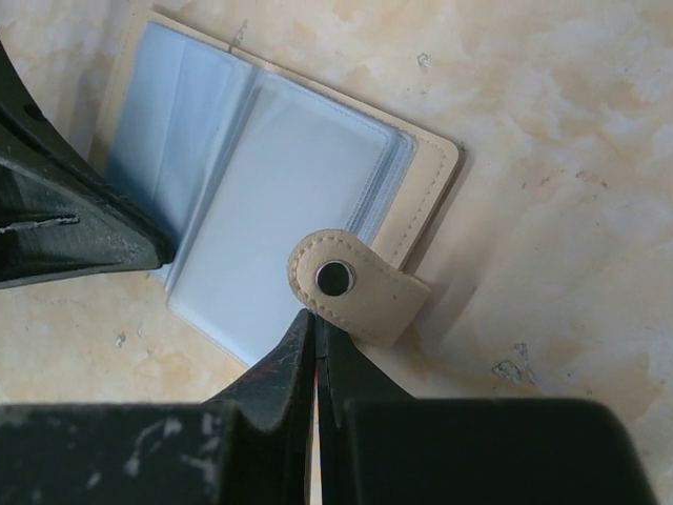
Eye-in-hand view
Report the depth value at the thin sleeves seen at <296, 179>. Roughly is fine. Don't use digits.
Sixteen centimetres.
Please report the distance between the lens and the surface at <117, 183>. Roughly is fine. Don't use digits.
Twenty-one centimetres.
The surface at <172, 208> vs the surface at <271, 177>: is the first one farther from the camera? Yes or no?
Yes.
